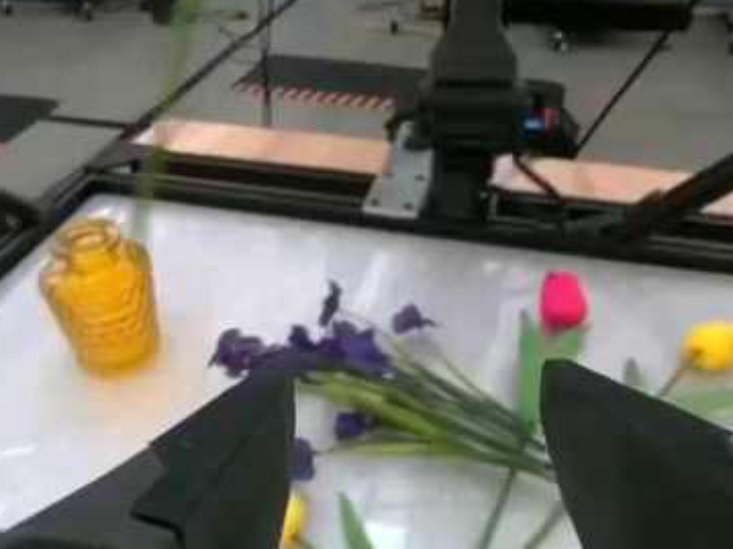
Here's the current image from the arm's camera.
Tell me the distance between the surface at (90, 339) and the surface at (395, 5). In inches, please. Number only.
162.9

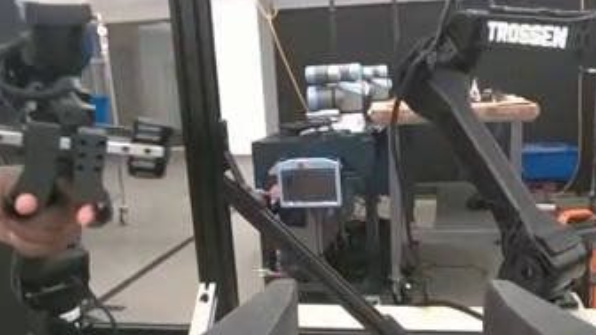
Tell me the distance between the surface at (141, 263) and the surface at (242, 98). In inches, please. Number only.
67.8

